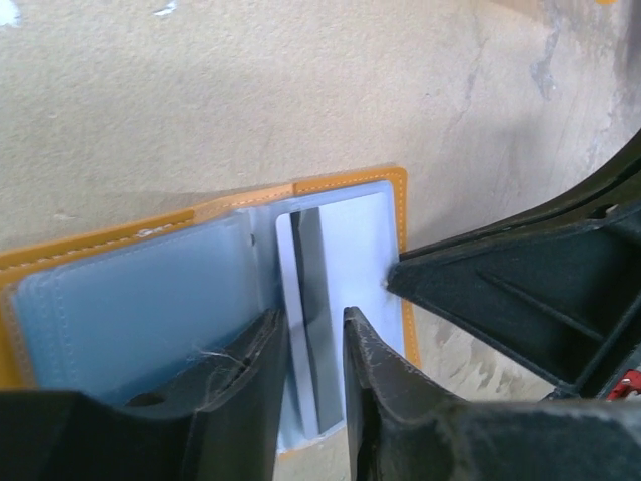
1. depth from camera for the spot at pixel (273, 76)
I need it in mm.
140 mm.
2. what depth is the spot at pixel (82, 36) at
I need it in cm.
10.5 cm.
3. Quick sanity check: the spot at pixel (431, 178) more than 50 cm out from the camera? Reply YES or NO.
NO.
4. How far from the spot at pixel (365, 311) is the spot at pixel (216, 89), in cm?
9.9 cm.
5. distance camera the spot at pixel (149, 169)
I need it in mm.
120 mm.
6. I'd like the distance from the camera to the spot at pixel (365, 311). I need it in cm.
17.4 cm.
